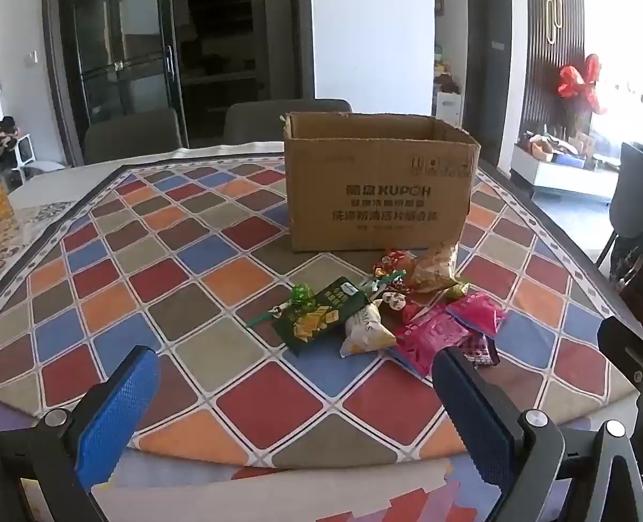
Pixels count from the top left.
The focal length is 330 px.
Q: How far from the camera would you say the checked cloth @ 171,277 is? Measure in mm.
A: The depth is 382 millimetres.
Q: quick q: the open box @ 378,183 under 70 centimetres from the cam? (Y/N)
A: Y.
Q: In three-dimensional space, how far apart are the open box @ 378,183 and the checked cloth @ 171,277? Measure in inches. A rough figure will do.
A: It comes to 11 inches.
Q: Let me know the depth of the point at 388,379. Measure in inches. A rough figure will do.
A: Looks like 11 inches.
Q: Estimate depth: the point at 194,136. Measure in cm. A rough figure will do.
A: Its depth is about 331 centimetres.
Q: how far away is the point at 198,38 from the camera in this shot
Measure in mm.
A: Estimated at 2864 millimetres.
